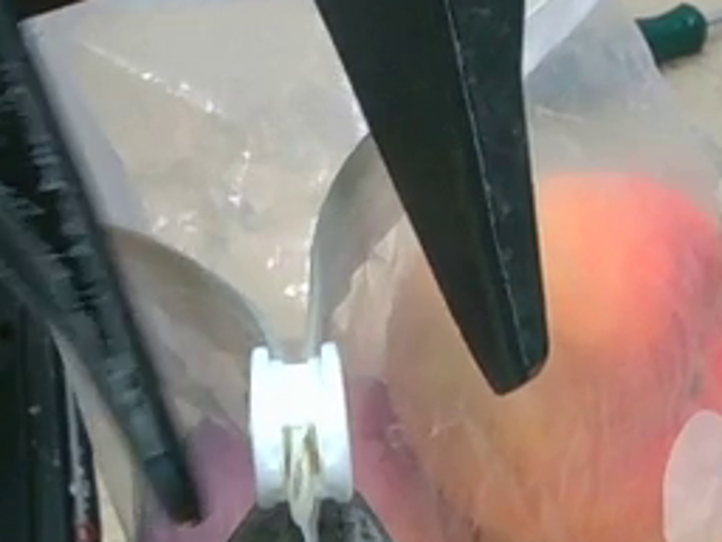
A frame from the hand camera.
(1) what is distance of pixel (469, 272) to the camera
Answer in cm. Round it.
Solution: 16 centimetres.
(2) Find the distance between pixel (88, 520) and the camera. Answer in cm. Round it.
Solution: Depth: 44 centimetres.
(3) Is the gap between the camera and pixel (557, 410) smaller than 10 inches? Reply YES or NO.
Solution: YES.
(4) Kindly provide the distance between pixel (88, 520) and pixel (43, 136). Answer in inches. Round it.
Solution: Somewhere around 13 inches.
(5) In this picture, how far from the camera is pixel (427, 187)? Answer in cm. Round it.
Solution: It's about 16 centimetres away.
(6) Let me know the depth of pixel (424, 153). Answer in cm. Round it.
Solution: Its depth is about 16 centimetres.
